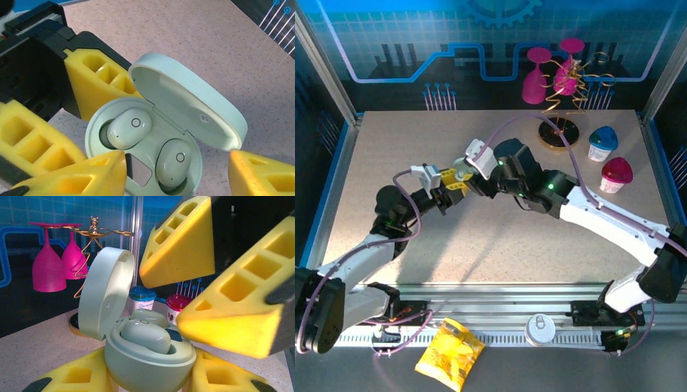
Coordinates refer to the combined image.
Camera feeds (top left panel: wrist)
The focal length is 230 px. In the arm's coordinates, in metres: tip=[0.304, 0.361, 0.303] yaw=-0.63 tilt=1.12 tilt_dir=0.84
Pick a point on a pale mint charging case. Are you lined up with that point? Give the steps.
Pale mint charging case: at (162, 191)
Going straight down, the gripper lands at: (174, 166)
Gap right in the picture: about -0.004 m
Gap up in the picture: about -0.009 m
Picture right, in the arm's axes = (cos(yaw), sin(yaw)) = (cos(-0.63), sin(-0.63)) = (0.808, -0.589)
Picture up, in the arm's axes = (-sin(yaw), cos(yaw)) = (0.589, 0.808)
Move = gap right * picture right + gap up * picture up = -0.004 * (0.808, -0.589) + (-0.009) * (0.589, 0.808) = (-0.009, -0.005) m
Goal = tip + move = (0.304, 0.361) + (-0.009, -0.005) = (0.295, 0.356) m
Length of the move = sqrt((-0.009)^2 + (-0.005)^2) = 0.010 m
Lined up (within 0.02 m)? 0.010 < 0.02, so yes
